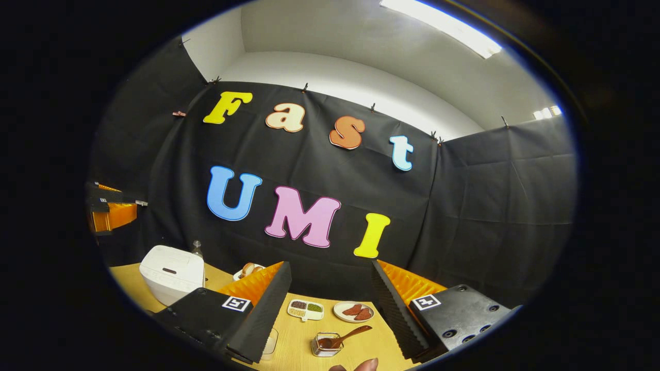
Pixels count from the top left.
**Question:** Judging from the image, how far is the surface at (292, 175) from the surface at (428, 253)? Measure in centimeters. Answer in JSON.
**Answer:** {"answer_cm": 99.1}

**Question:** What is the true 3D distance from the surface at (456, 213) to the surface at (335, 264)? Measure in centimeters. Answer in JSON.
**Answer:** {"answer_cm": 80.8}

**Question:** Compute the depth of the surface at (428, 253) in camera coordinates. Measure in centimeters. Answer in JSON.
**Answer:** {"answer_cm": 83.3}

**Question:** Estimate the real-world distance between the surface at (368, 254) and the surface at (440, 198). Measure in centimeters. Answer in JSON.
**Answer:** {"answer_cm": 64.8}

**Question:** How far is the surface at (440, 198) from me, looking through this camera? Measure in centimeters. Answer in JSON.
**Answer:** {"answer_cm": 95.2}

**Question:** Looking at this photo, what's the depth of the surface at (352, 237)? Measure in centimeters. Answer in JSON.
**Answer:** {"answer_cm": 89.3}

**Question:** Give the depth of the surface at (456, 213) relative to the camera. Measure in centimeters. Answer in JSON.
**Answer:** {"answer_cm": 79.2}

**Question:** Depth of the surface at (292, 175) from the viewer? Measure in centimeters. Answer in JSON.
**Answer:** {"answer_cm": 88.4}

